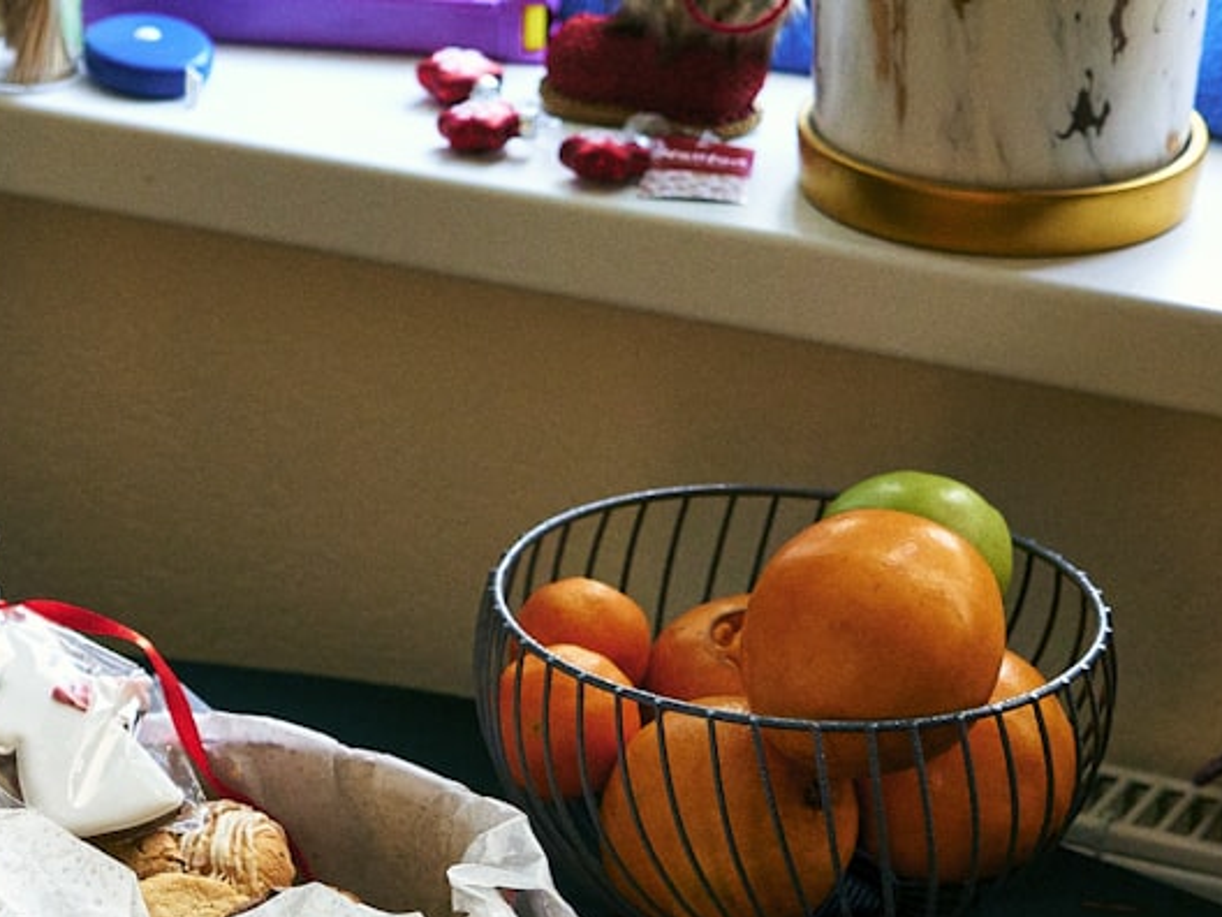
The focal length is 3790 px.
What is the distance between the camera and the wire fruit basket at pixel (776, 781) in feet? 4.3
